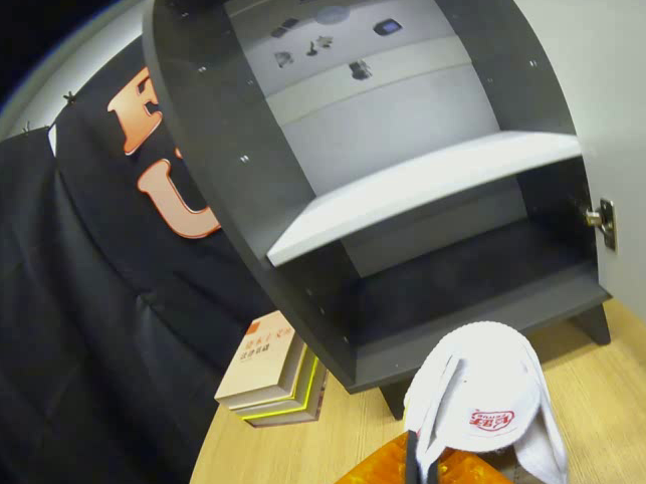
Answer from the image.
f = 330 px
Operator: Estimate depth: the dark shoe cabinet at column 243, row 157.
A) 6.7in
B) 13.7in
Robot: B)
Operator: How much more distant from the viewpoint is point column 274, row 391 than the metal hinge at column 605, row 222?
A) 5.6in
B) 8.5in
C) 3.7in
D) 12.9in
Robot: B)
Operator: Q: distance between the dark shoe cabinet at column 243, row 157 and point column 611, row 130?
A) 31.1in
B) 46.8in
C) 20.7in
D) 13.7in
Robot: D)
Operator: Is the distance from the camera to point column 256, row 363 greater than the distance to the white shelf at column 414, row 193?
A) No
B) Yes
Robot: B)
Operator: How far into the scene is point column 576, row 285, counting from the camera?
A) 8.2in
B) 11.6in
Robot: B)
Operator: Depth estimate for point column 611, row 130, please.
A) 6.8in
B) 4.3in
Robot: A)
